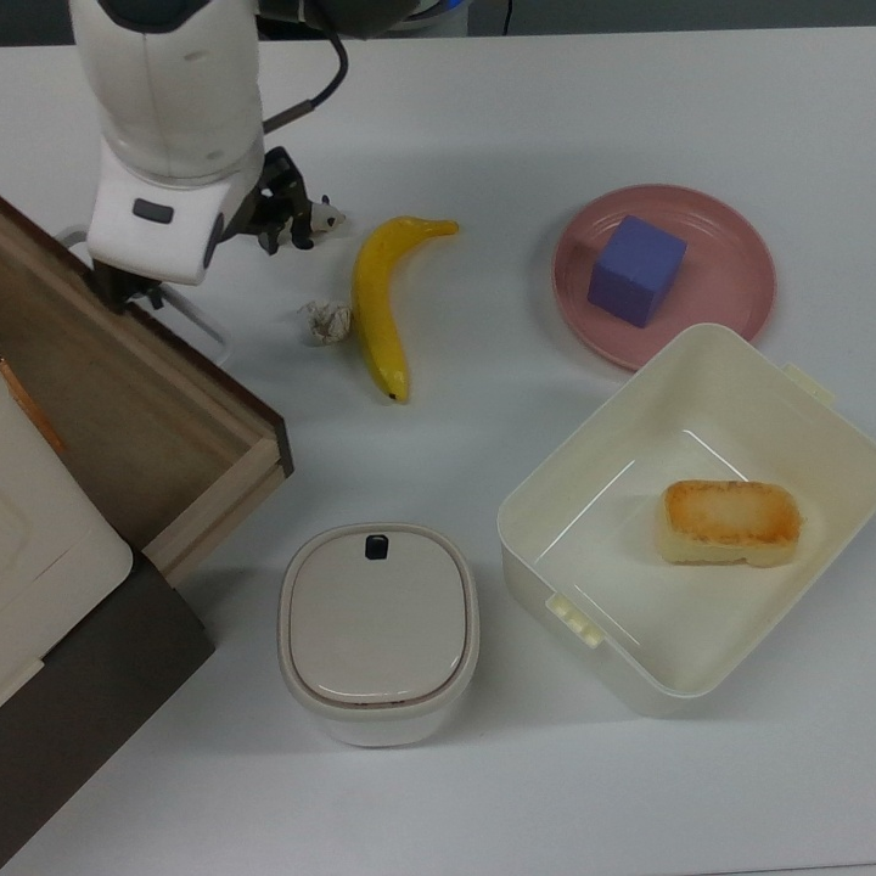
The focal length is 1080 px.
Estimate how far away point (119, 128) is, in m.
0.559
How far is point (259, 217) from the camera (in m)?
0.749
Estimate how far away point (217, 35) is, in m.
0.490
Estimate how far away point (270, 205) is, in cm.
77.1
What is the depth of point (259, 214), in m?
0.750
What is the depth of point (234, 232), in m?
0.683
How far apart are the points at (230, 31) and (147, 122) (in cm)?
6.8
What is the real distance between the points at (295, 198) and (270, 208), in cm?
3.0
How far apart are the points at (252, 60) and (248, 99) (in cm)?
2.4
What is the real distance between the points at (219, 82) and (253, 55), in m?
0.029
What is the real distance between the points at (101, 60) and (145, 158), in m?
0.081
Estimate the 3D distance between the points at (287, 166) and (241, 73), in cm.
19.9
